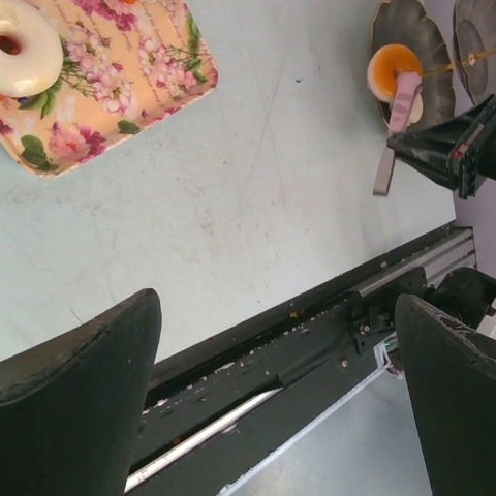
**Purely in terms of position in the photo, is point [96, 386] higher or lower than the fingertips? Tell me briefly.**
Point [96, 386] is lower in the photo.

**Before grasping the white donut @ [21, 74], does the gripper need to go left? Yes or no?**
yes

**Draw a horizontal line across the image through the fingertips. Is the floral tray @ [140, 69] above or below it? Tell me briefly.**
In the image, the floral tray @ [140, 69] is above the fingertips.

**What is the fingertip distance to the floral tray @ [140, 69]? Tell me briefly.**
approx 32.9 cm

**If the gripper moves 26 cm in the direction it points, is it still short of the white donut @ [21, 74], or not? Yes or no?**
no

